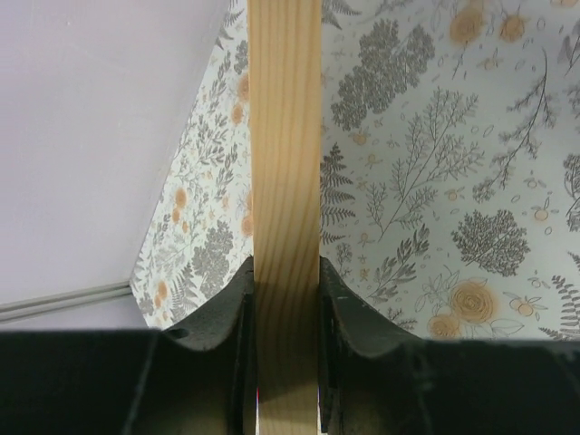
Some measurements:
What's the distance from my viewpoint to the spot at 158,69? Roughly is fine. Reply in plain English. Maybe 56 centimetres.
If I drew a straight line from the spot at 19,225 to the spot at 372,67, how long would it be? Roughly is fine. Reply in plain English. It comes to 64 centimetres.
If you measured straight from the spot at 75,185 to the spot at 413,23 with a ruler, what would you get? Roughly is fine. Reply in plain English. Around 60 centimetres, point to point.
